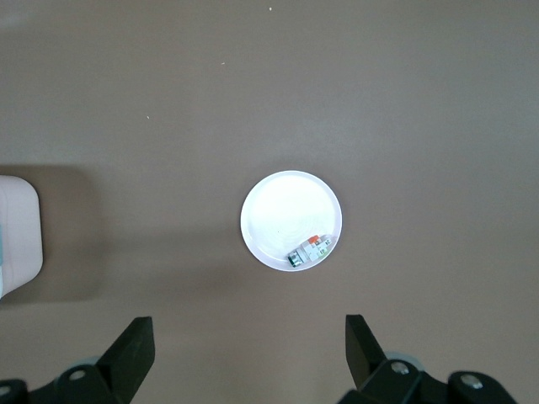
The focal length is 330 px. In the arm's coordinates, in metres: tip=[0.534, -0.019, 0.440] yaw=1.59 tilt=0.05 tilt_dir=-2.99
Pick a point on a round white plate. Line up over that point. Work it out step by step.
Round white plate: at (277, 209)
Spot straight below the gripper: (265, 219)
Gap right in the image ≈ 0.023 m
Gap up in the image ≈ 0.018 m
Image right, in the arm's axes = (cos(yaw), sin(yaw)) = (cos(1.59), sin(1.59)) = (-0.019, 1.000)
Image up, in the arm's axes = (-sin(yaw), cos(yaw)) = (-1.000, -0.019)
Move = gap right × image right + gap up × image up = 0.023 × (-0.019, 1.000) + 0.018 × (-1.000, -0.019) = (-0.018, 0.023) m
Goal = tip + move = (0.534, -0.019) + (-0.018, 0.023) = (0.516, 0.004) m
Length of the move = √((-0.018)² + 0.023²) = 0.029 m
Lined up to begin with (within 0.02 m)? 0.029 ≥ 0.02, so no
